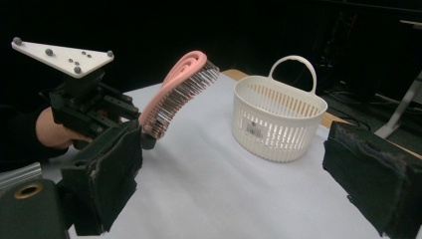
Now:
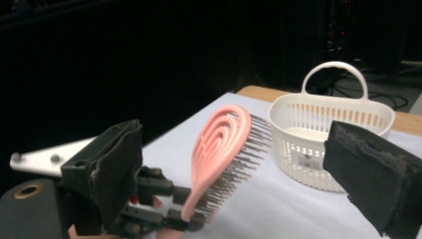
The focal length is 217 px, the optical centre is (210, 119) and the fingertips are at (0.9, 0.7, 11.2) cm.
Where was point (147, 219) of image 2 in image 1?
[110, 124]
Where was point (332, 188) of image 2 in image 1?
[267, 156]
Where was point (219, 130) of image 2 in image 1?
[183, 67]
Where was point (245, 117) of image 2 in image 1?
[201, 56]
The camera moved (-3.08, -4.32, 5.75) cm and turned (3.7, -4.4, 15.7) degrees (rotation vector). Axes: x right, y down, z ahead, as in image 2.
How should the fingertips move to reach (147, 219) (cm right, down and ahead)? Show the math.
Match in image 1: (110, 124)
Lens distortion: small
Without the rotation = (110, 124) rotated by (-3.7, 4.4, -15.7) degrees = (135, 162)
Disparity in y = 162 - 219 = -57 px
Pixels from centre = 162 - 119 = 43 px
Depth = (focal length · move down - pixels from centre · move ahead) / disparity = (217 · (-4.32) - 43 · 5.75) / (-57) = (-937.44 - 247.25) / (-57) = -1184.69 / (-57) = 20.8 cm
Right of the camera = (x - centre x) · depth / focal length = (147 - 210) · 20.8 / 217 = -6.0 cm
Down from the camera = (y - centre y) · depth / focal length = (219 - 119) · 20.8 / 217 = 9.6 cm
From the fingertips = (right, down, depth) - fingertips = (-6.0, 9.6, 20.8) - (0.9, 0.7, 11.2) = (-6.9, 8.9, 9.6) cm
Would the fingertips close on that exact spot? no
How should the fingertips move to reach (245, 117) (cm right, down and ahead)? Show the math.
Match in image 1: (201, 56)
Lens distortion: small
Without the rotation = (201, 56) rotated by (-3.7, 4.4, -15.7) degrees = (203, 73)
Disparity in y = 73 - 117 = -44 px
Pixels from centre = 73 - 119 = -46 px
Depth = (focal length · move down - pixels from centre · move ahead) / disparity = (217 · (-4.32) - (-46) · 5.75) / (-44) = (-937.44 - (-264.5)) / (-44) = -672.94 / (-44) = 15.3 cm
Right of the camera = (x - centre x) · depth / focal length = (245 - 210) · 15.3 / 217 = 2.5 cm
Down from the camera = (y - centre y) · depth / focal length = (117 - 119) · 15.3 / 217 = -0.1 cm
From the fingertips = (right, down, depth) - fingertips = (2.5, -0.1, 15.3) - (0.9, 0.7, 11.2) = (1.6, -0.8, 4.1) cm
Would the fingertips close on that exact spot? no
